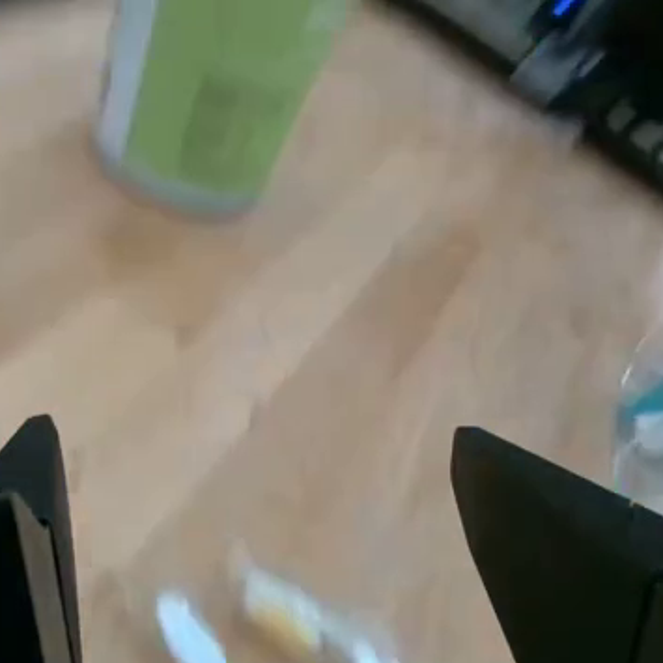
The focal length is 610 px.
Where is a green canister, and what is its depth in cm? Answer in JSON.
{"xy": [215, 58], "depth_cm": 28.3}
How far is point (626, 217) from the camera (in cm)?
58.4
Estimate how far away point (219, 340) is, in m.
0.302
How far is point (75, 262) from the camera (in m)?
0.297
